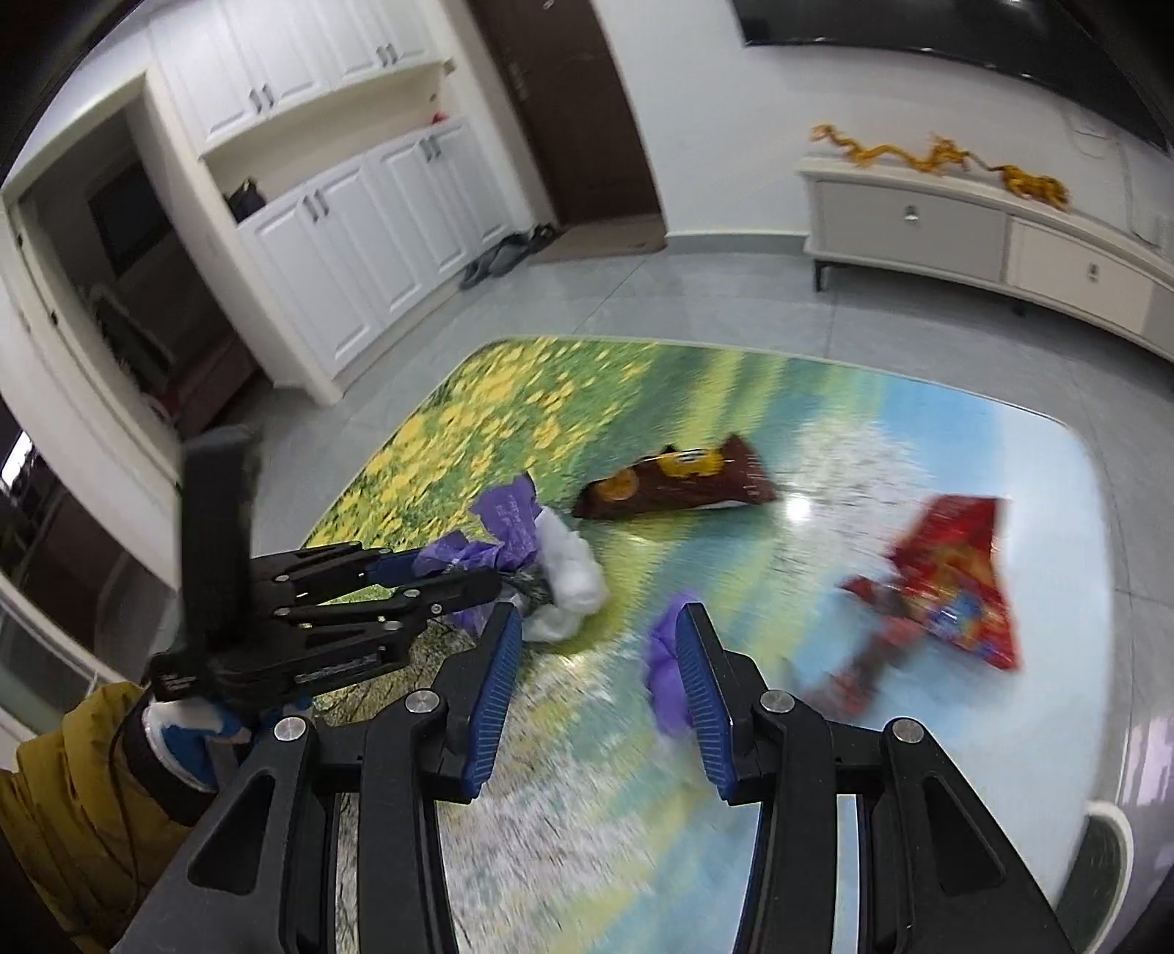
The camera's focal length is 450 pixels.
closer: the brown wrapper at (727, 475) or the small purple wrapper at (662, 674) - the small purple wrapper
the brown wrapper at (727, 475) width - 34 mm
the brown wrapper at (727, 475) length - 98 mm
